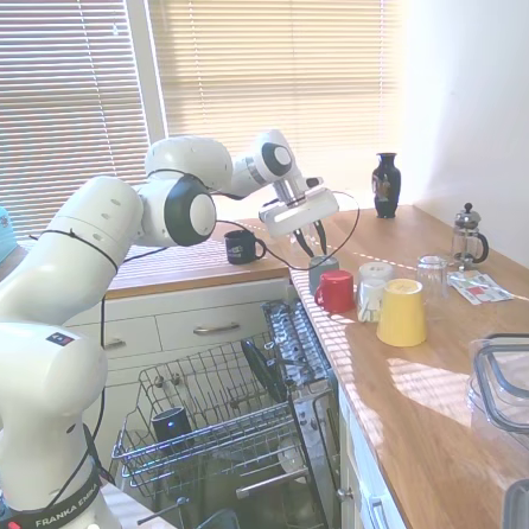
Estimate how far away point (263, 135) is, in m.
1.139
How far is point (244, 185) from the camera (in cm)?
111.2
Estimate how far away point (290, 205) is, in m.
1.189
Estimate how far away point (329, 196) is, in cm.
118.8
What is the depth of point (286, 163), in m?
1.106
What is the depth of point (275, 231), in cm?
120.8
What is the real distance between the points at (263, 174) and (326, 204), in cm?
19.5
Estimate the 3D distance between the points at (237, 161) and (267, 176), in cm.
8.4
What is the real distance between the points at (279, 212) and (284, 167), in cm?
14.0
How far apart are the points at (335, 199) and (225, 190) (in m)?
0.279
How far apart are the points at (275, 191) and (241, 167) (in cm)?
12.4
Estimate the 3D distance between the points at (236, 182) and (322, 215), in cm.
23.5
